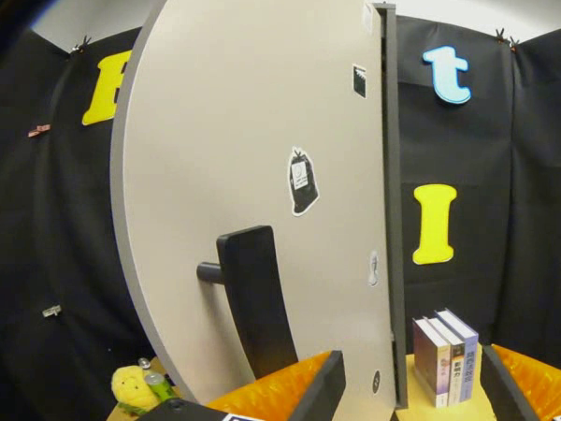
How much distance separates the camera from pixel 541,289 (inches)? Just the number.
28.9
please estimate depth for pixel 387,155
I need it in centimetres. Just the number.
38.2
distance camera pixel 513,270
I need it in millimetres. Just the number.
848
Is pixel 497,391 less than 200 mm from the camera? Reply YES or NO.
YES.
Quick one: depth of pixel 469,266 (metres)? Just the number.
0.903
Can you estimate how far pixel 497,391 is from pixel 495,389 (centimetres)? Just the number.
0.4
